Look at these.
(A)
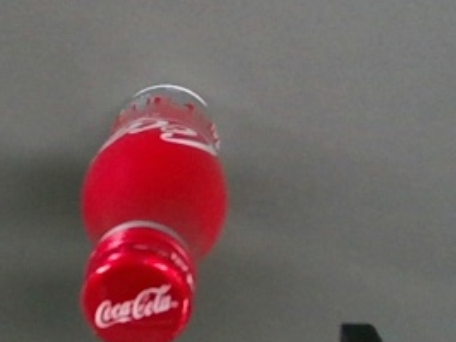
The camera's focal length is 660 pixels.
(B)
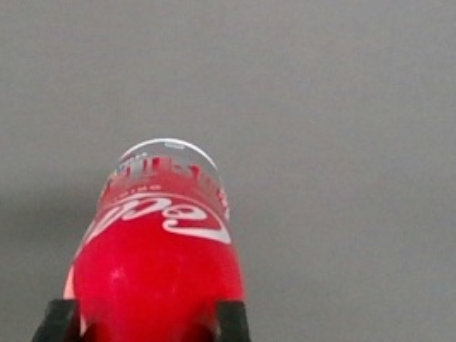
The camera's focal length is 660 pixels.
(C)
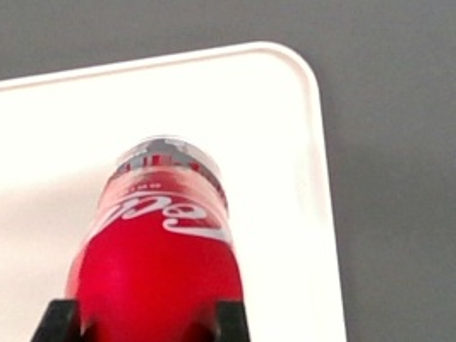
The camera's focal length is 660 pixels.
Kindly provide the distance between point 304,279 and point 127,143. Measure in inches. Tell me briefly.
Just about 5.6in.
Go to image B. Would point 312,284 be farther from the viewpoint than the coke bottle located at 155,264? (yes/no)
yes
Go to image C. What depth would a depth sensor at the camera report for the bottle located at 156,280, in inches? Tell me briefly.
The bottle located at 156,280 sits about 5.9in away.
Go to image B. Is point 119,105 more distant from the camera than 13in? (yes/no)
yes
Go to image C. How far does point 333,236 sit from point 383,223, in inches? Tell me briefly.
Approximately 1.3in.
